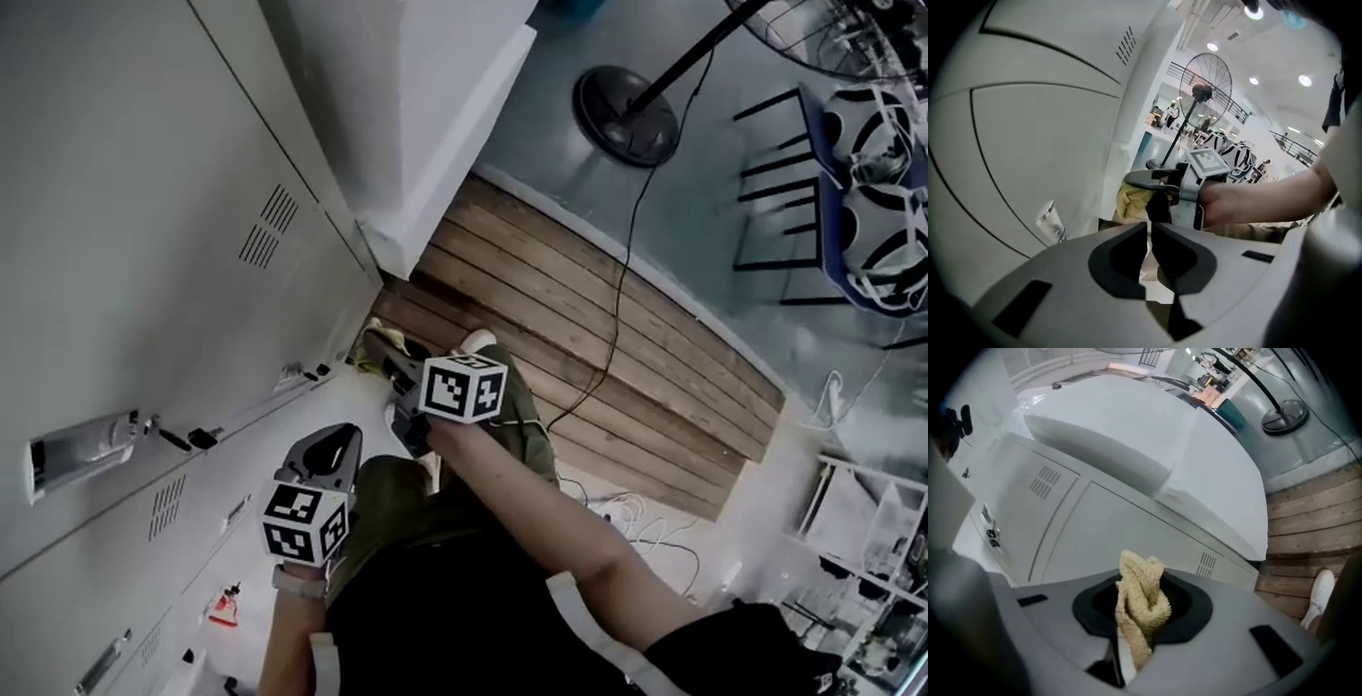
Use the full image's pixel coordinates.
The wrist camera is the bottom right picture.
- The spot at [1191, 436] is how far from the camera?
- 20.2 centimetres
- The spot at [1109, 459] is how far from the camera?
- 21.2 centimetres
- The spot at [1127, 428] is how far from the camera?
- 17.7 centimetres
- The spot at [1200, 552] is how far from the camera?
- 24.4 centimetres
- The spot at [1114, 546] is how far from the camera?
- 19.2 centimetres
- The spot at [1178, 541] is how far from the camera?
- 23.1 centimetres
